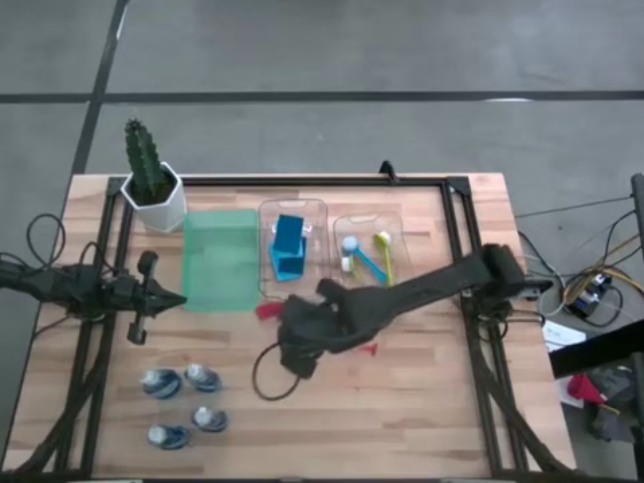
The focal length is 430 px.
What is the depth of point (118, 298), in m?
0.79
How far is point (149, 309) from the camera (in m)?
0.85
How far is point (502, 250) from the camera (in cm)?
68.8
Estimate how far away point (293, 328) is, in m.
0.67
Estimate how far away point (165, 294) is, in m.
0.86
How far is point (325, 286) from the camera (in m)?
0.81
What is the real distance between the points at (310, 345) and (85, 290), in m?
0.43
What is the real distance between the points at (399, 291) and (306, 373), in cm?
24.5
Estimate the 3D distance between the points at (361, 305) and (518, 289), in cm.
25.2
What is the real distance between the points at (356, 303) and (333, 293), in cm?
17.7
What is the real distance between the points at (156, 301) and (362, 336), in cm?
42.9
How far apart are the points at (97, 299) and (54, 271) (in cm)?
11.7
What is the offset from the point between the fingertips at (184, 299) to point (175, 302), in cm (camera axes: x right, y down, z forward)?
-1.7, 0.4, -1.0
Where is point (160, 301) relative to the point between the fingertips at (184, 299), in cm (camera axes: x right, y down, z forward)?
-4.5, 0.1, -1.3
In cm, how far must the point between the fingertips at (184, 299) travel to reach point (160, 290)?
5.2
